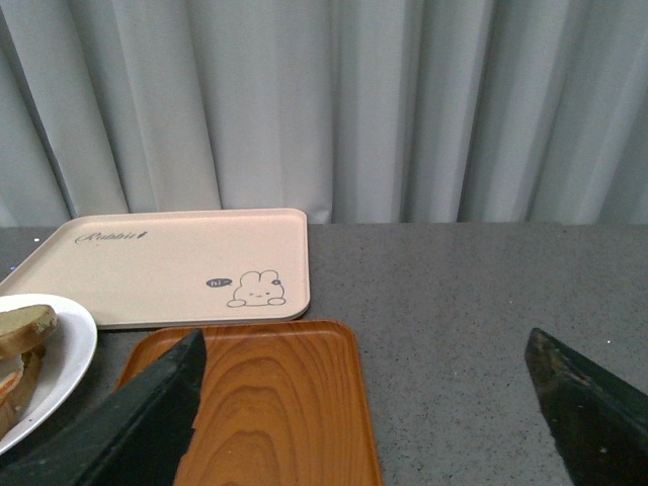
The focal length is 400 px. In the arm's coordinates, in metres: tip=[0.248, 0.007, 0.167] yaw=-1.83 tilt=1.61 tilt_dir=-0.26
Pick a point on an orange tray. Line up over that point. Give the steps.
Orange tray: pixel (281, 419)
Going straight down, the gripper lands: below the picture
Error right in the picture ≈ -0.051 m
Error up in the picture ≈ 0.156 m
Picture right, in the arm's axes = (cos(yaw), sin(yaw)) = (cos(-1.83), sin(-1.83)) = (-0.256, -0.967)
Picture up, in the arm's axes = (-sin(yaw), cos(yaw)) = (0.967, -0.256)
Move = error right × picture right + error up × picture up = -0.051 × (-0.256, -0.967) + 0.156 × (0.967, -0.256) = (0.164, 0.009) m
New position = tip + move = (0.248, 0.007) + (0.164, 0.009) = (0.412, 0.016) m
Length of the move = √(0.164² + 0.009²) = 0.164 m
Lined up to begin with (within 0.02 m)? 0.164 ≥ 0.02, so no
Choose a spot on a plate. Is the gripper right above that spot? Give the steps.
Plate: pixel (71, 346)
Going straight down, the gripper lands: below the picture
Error right in the picture ≈ -0.266 m
Error up in the picture ≈ 0.226 m
Picture right, in the arm's axes = (cos(yaw), sin(yaw)) = (cos(-1.83), sin(-1.83)) = (-0.256, -0.967)
Picture up, in the arm's axes = (-sin(yaw), cos(yaw)) = (0.967, -0.256)
Move = error right × picture right + error up × picture up = -0.266 × (-0.256, -0.967) + 0.226 × (0.967, -0.256) = (0.287, 0.199) m
New position = tip + move = (0.248, 0.007) + (0.287, 0.199) = (0.535, 0.206) m
Length of the move = √(0.287² + 0.199²) = 0.349 m
Lined up (within 0.02 m)? 0.349 ≥ 0.02, so no
